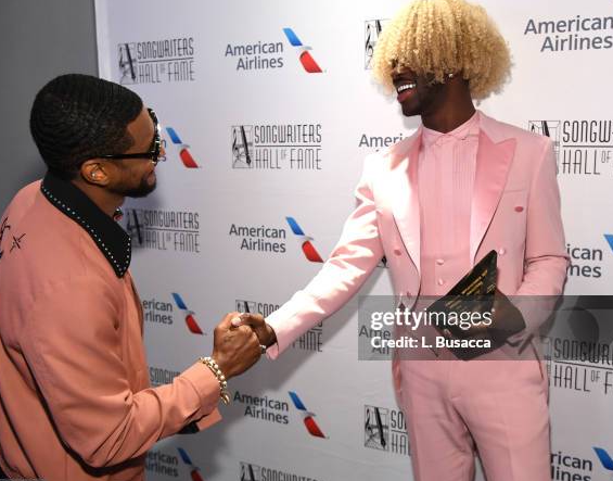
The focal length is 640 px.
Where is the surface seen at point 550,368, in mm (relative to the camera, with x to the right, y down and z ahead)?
(840, 441, 2227)

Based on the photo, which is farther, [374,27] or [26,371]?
[374,27]

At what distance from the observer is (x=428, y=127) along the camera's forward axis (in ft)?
6.07

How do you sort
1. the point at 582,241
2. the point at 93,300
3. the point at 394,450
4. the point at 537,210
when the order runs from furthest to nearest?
the point at 394,450, the point at 582,241, the point at 537,210, the point at 93,300

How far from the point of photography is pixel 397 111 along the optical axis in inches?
90.5

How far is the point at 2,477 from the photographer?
11.3 ft

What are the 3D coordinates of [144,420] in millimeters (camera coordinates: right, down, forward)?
(-369, 412, 1467)

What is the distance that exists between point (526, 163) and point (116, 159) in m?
1.06

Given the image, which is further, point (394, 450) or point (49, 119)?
point (394, 450)

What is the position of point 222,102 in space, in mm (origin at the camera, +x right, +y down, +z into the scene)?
(-348, -573, 2676)

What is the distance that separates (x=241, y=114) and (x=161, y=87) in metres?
0.45

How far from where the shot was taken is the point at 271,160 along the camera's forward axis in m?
2.59

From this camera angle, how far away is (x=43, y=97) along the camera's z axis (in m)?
1.47

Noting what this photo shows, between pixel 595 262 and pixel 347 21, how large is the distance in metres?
1.19

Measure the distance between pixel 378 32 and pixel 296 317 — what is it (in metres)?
1.05

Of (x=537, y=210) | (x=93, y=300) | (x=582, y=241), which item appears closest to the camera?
(x=93, y=300)

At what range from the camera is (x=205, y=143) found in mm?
2751

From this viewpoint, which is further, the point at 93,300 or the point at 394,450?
the point at 394,450

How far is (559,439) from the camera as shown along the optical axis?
7.31ft

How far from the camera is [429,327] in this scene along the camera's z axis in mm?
1854

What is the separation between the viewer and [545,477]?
1.77 m

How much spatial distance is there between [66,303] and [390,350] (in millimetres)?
1451

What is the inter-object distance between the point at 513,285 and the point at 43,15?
8.32ft
